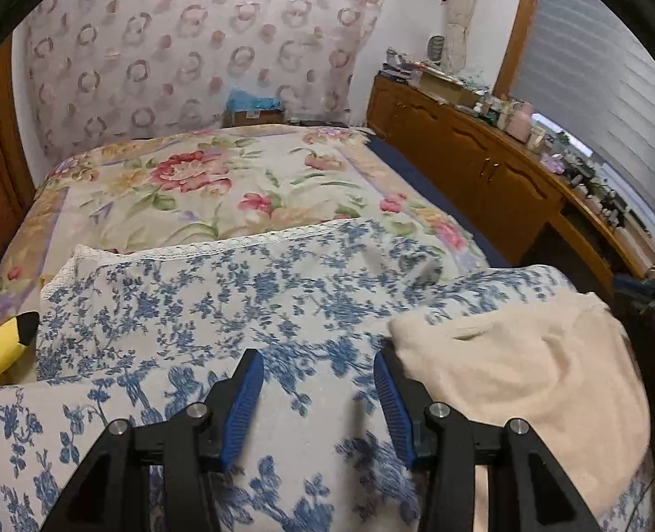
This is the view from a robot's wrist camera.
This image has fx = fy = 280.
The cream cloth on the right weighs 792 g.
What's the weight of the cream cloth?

792 g

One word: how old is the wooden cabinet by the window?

Unknown

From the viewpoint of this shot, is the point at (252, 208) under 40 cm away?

no

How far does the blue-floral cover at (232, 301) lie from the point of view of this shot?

roughly 46.3 cm

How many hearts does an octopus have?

Three

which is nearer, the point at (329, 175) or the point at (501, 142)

the point at (329, 175)

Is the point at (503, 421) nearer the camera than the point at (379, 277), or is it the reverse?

the point at (503, 421)

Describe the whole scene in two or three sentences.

A black two-finger gripper with blue pads reaches over a bed covered in white fabric with blue flowers and a multicoloured floral spread. A cream cloth lies crumpled on the right, and a yellow and black object pokes in at the left edge. Behind the bed are a patterned curtain, a small box with something blue on it, and a long wooden cabinet cluttered with small items under a window.

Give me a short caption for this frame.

Gripper over a bed with floral bedding

